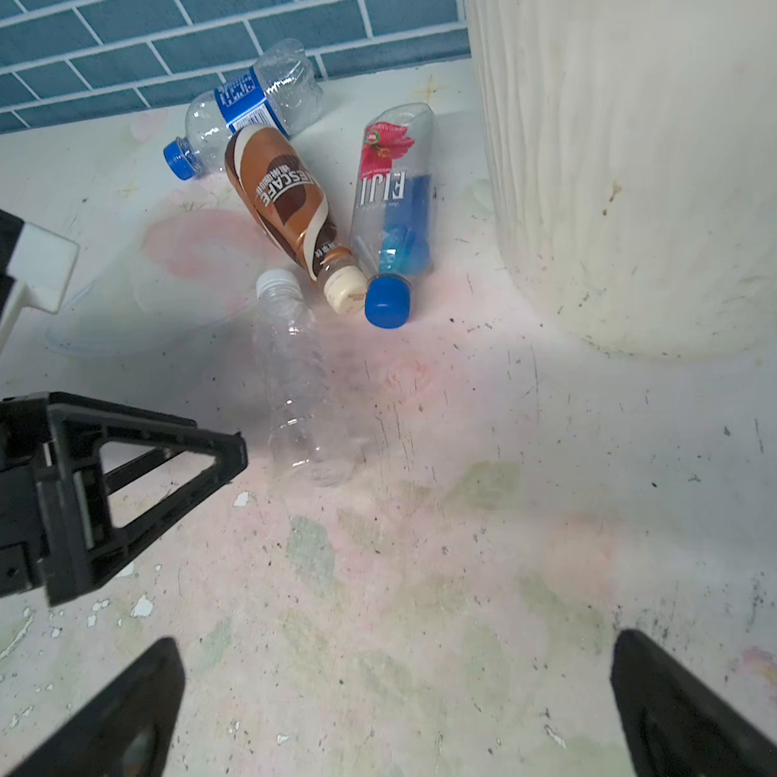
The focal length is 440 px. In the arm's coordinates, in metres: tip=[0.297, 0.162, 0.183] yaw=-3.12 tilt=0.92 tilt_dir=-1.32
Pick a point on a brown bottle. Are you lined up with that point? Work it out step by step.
Brown bottle: pixel (283, 202)
Spot straight below the gripper: (475, 631)
Offset right in the picture ≈ -0.110 m
Offset up in the picture ≈ 0.269 m
Picture right, in the arm's axes = (cos(yaw), sin(yaw)) = (cos(-3.12), sin(-3.12)) = (-1.000, -0.022)
Picture up, in the arm's axes = (-sin(yaw), cos(yaw)) = (0.022, -1.000)
Move = offset right × picture right + offset up × picture up = -0.110 × (-1.000, -0.022) + 0.269 × (0.022, -1.000) = (0.116, -0.267) m
Goal = tip + move = (0.297, 0.162) + (0.116, -0.267) = (0.413, -0.105) m
Length of the move = √(0.116² + (-0.267)²) = 0.291 m
Lined up (within 0.02 m)? 0.291 ≥ 0.02, so no
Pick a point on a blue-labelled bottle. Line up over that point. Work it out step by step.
Blue-labelled bottle: pixel (245, 106)
Spot straight below the gripper: (475, 631)
Offset right in the picture ≈ -0.159 m
Offset up in the picture ≈ 0.391 m
Picture right, in the arm's axes = (cos(yaw), sin(yaw)) = (cos(-3.12), sin(-3.12)) = (-1.000, -0.022)
Picture up, in the arm's axes = (-sin(yaw), cos(yaw)) = (0.022, -1.000)
Move = offset right × picture right + offset up × picture up = -0.159 × (-1.000, -0.022) + 0.391 × (0.022, -1.000) = (0.168, -0.388) m
Goal = tip + move = (0.297, 0.162) + (0.168, -0.388) = (0.465, -0.226) m
Length of the move = √(0.168² + (-0.388)²) = 0.423 m
Already lined up (within 0.02 m)? 0.423 ≥ 0.02, so no
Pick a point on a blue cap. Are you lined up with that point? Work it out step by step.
Blue cap: pixel (388, 302)
Spot straight below the gripper: (475, 631)
Offset right in the picture ≈ -0.035 m
Offset up in the picture ≈ 0.184 m
Picture right, in the arm's axes = (cos(yaw), sin(yaw)) = (cos(-3.12), sin(-3.12)) = (-1.000, -0.022)
Picture up, in the arm's axes = (-sin(yaw), cos(yaw)) = (0.022, -1.000)
Move = offset right × picture right + offset up × picture up = -0.035 × (-1.000, -0.022) + 0.184 × (0.022, -1.000) = (0.039, -0.183) m
Goal = tip + move = (0.297, 0.162) + (0.039, -0.183) = (0.336, -0.021) m
Length of the move = √(0.039² + (-0.183)²) = 0.187 m
Lined up (within 0.02 m)? 0.187 ≥ 0.02, so no
